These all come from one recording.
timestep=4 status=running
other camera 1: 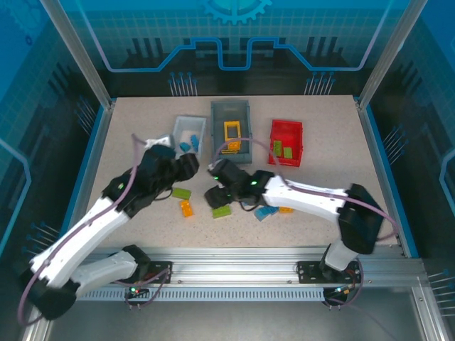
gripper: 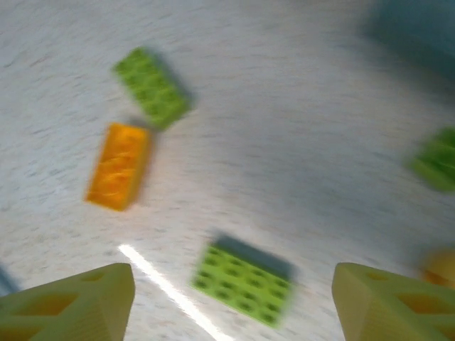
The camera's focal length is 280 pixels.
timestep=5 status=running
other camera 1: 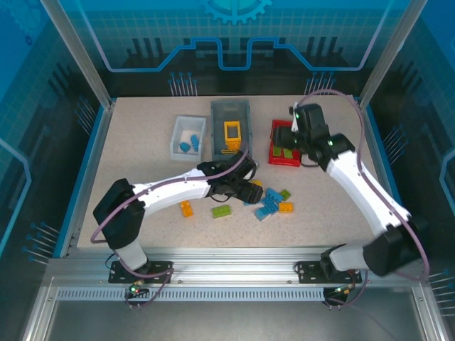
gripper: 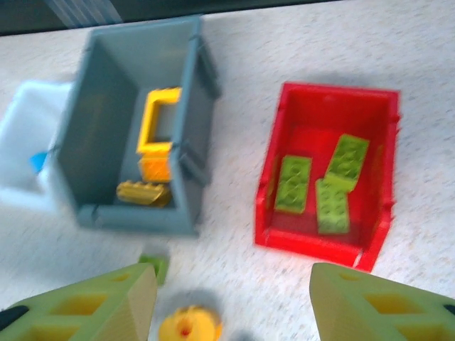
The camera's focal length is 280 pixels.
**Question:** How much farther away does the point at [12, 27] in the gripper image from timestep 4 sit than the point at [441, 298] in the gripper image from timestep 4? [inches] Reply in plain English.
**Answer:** From the viewpoint, the point at [12, 27] in the gripper image from timestep 4 is farther than the point at [441, 298] in the gripper image from timestep 4 by approximately 7.9 inches.

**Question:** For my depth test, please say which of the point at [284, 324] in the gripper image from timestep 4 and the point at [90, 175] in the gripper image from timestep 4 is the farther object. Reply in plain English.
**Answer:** Of the point at [284, 324] in the gripper image from timestep 4 and the point at [90, 175] in the gripper image from timestep 4, the one farther from the camera is the point at [90, 175] in the gripper image from timestep 4.

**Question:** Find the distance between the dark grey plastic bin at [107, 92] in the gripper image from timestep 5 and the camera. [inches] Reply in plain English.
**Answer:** Seen from the camera, the dark grey plastic bin at [107, 92] in the gripper image from timestep 5 lies at a depth of 14.8 inches.

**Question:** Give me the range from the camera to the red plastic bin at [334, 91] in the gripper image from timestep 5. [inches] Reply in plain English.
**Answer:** Looking through the camera, the red plastic bin at [334, 91] in the gripper image from timestep 5 is about 11.6 inches away.

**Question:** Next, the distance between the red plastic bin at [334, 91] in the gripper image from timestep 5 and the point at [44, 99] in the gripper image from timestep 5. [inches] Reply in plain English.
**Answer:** A string stretched from the red plastic bin at [334, 91] in the gripper image from timestep 5 to the point at [44, 99] in the gripper image from timestep 5 would measure 16.6 inches.

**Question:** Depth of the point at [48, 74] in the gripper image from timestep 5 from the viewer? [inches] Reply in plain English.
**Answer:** The distance between the lens and the point at [48, 74] in the gripper image from timestep 5 is 20.8 inches.

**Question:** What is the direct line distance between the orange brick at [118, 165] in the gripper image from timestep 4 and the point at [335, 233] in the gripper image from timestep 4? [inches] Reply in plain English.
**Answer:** Between the orange brick at [118, 165] in the gripper image from timestep 4 and the point at [335, 233] in the gripper image from timestep 4, the distance is 6.5 inches.

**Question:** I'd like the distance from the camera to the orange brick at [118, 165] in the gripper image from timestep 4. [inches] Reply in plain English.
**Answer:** The estimated depth of the orange brick at [118, 165] in the gripper image from timestep 4 from the camera is 8.2 inches.

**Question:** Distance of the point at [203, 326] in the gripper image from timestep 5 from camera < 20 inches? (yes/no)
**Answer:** yes

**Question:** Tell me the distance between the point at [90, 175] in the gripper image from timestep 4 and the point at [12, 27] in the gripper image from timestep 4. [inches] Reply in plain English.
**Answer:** A straight line from the point at [90, 175] in the gripper image from timestep 4 to the point at [12, 27] in the gripper image from timestep 4 would be 6.9 inches long.

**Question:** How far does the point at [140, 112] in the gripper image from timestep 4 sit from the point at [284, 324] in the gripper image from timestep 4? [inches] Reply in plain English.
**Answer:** The segment joining the point at [284, 324] in the gripper image from timestep 4 and the point at [140, 112] in the gripper image from timestep 4 has a length of 7.8 inches.

